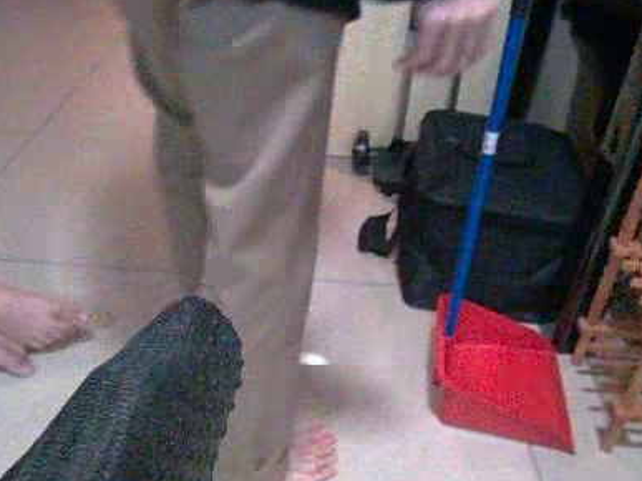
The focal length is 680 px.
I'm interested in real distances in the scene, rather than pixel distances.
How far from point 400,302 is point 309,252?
0.62 m

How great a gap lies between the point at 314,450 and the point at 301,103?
57.2cm

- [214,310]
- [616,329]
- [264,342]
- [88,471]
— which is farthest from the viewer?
[616,329]

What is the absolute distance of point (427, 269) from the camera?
123.7cm

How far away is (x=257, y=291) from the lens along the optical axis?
2.210ft

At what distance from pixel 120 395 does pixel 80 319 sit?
111.2cm

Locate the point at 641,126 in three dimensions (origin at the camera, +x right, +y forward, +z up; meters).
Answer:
(0.468, 0.956, 0.167)

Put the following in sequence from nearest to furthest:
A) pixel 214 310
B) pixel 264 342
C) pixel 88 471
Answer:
1. pixel 88 471
2. pixel 214 310
3. pixel 264 342

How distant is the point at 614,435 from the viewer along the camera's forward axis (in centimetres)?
98.3

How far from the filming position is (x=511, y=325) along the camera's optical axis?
1.15 metres

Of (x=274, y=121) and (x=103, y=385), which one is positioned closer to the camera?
(x=103, y=385)

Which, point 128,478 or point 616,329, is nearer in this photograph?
point 128,478

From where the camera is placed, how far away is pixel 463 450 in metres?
1.00

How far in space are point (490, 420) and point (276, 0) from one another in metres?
0.73

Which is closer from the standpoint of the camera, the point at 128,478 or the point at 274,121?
the point at 128,478

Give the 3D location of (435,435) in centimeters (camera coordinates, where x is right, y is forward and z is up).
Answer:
(17.6, 102.0, -30.2)

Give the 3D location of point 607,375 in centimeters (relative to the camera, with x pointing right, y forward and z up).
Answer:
(50.3, 112.9, -23.7)

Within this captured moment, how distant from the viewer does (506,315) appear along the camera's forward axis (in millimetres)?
1235

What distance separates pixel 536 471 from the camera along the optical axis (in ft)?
3.18

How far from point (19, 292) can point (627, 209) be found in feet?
3.13

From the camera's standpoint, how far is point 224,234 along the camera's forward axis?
0.64 metres

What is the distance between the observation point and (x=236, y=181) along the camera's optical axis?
0.61 metres
